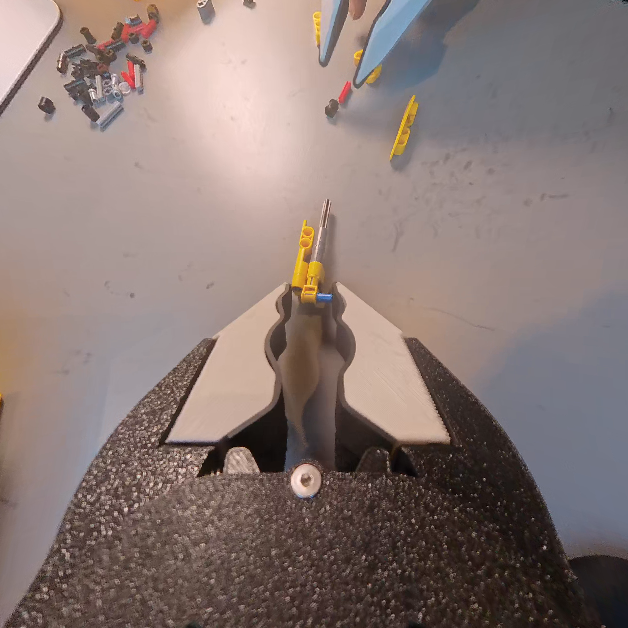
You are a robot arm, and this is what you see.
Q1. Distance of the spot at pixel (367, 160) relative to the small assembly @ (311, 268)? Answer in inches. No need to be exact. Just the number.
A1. 4

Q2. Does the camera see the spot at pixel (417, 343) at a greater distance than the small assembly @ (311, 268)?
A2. No.

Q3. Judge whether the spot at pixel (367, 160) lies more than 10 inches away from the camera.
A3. No.

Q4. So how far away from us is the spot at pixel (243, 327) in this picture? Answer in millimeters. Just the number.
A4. 100

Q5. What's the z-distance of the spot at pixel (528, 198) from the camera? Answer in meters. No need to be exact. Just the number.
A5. 0.16

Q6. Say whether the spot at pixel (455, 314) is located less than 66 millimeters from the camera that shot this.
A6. No.

